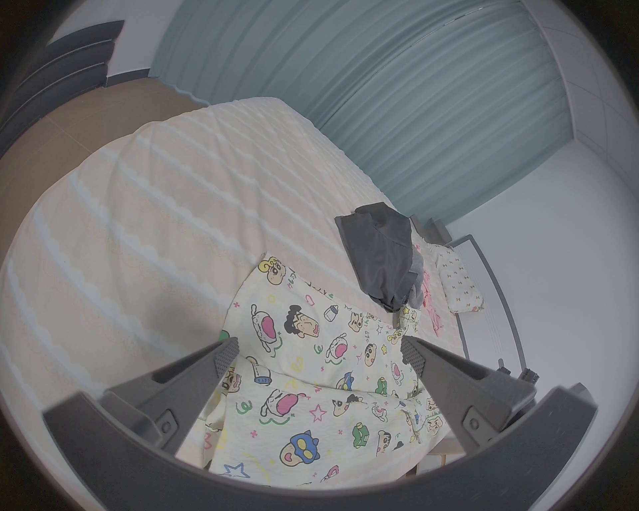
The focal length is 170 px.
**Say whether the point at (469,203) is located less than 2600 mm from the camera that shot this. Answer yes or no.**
Yes

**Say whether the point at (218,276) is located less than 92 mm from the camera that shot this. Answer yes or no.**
No

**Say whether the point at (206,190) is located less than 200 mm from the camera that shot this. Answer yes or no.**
No

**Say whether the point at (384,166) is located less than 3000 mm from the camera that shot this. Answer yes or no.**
Yes

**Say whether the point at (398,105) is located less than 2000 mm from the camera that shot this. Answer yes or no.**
Yes

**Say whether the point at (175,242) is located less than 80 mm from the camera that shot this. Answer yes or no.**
No

